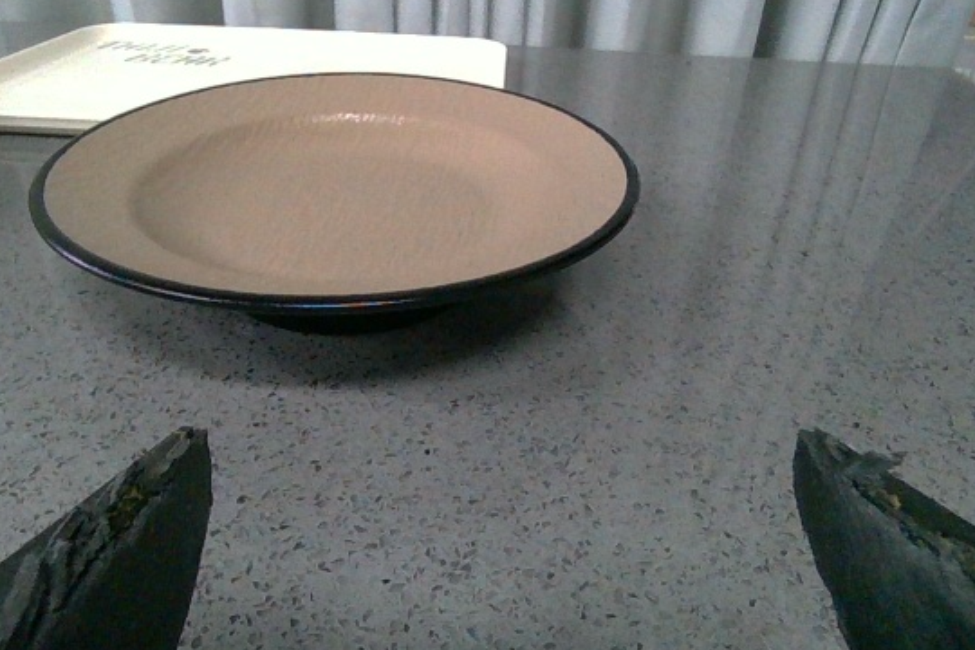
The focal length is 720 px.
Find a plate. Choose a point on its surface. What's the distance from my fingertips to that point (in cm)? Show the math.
Where the fingertips would meet: pixel (485, 450), depth ≈ 10.0 cm
Plate: pixel (334, 192), depth ≈ 32.0 cm
Ahead = object depth - fingertip depth = 32.0 - 10.0 = 22.0 cm
Right of the fingertips ≈ -5.0 cm
Down from the fingertips ≈ -6.5 cm
Distance = √(ahead² + right² + down²) = √(22.0² + (-5.0)² + (-6.5)²) = 23.5 cm
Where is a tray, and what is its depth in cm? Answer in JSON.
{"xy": [195, 67], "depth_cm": 58.4}
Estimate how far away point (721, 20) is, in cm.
65.8
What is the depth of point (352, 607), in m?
0.163
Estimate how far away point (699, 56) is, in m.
0.645
